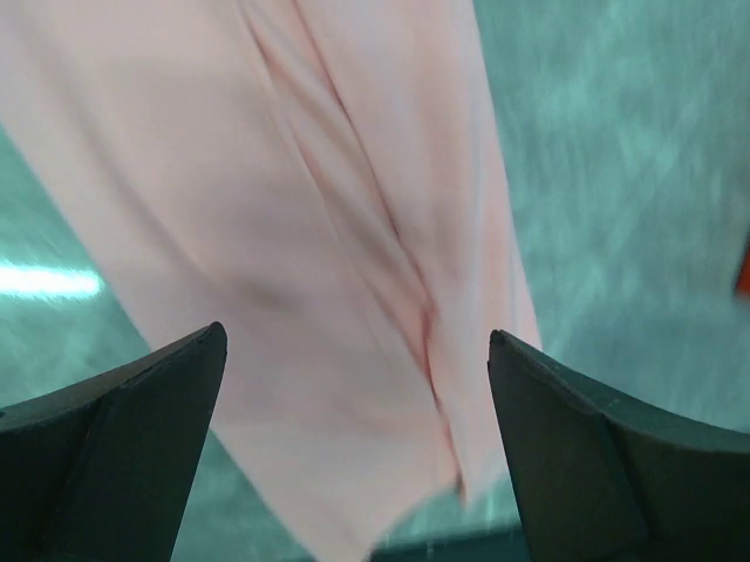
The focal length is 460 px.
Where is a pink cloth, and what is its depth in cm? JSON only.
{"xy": [274, 169], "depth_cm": 23.0}
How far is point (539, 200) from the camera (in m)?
0.30
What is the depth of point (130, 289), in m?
0.22
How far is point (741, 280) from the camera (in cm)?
41.7
